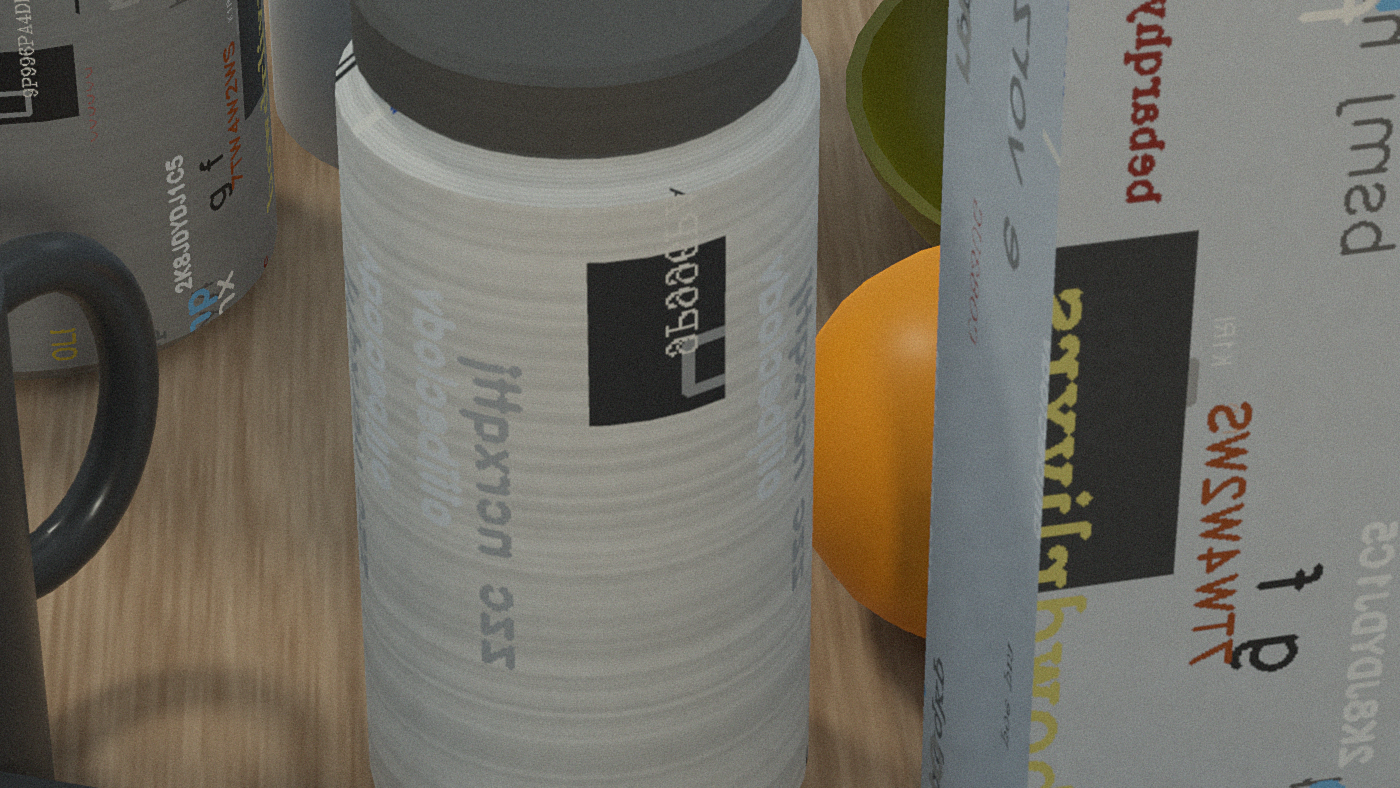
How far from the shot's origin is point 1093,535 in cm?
65.4

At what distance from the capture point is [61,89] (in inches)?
31.90

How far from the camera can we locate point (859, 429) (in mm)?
753

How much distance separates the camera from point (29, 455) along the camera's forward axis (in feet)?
2.73

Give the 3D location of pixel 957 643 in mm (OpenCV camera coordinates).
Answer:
(39, 38, 711)

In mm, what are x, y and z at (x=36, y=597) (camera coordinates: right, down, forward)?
(-108, 33, 764)

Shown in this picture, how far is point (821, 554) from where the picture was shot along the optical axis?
773mm

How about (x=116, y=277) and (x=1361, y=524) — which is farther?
(x=116, y=277)

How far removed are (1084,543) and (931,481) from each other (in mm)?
93

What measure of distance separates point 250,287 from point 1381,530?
27.1 cm

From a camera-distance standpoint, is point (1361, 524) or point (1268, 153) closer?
point (1268, 153)

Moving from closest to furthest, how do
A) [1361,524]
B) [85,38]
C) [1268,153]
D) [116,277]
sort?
[1268,153] < [1361,524] < [116,277] < [85,38]

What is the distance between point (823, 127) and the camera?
0.92 meters

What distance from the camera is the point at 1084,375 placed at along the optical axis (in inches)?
25.12

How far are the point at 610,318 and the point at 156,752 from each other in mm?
143

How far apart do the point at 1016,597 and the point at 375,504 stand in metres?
0.10

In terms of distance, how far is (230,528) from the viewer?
81.3 centimetres

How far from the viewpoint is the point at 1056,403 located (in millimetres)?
640

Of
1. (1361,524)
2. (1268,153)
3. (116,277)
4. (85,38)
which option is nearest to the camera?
(1268,153)

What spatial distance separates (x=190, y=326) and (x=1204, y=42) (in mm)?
290

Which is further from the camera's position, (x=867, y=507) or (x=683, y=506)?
(x=867, y=507)

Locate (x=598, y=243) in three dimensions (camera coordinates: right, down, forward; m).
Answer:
(-0.014, -0.021, 0.657)

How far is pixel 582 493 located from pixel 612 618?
2.4 centimetres
